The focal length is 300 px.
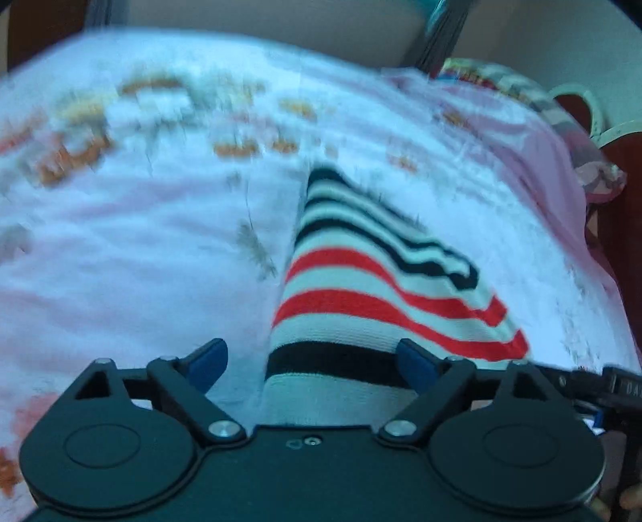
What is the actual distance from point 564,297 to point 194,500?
24.65 inches

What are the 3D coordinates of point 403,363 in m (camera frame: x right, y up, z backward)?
(0.043, -0.043, -0.133)

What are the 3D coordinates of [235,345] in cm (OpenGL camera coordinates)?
(-5.2, -4.9, -19.1)

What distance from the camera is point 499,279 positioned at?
1.136ft

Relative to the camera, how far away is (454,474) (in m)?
0.043

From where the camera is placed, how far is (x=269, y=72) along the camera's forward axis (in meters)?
0.564

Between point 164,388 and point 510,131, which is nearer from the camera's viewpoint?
point 164,388

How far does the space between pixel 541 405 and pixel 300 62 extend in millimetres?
917

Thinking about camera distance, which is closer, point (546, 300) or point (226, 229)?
point (226, 229)

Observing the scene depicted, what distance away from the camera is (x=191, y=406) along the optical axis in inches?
2.65

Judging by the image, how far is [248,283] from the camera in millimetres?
225

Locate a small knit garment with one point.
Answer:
(361, 289)

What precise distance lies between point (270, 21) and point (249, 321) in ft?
5.616

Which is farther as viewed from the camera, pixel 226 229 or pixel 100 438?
pixel 226 229

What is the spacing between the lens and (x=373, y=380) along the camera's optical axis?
0.447ft

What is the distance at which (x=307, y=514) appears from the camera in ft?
0.125

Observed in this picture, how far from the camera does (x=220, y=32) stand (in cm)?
118.5

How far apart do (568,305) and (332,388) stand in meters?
0.543

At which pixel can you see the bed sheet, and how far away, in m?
(140, 240), 0.214 m
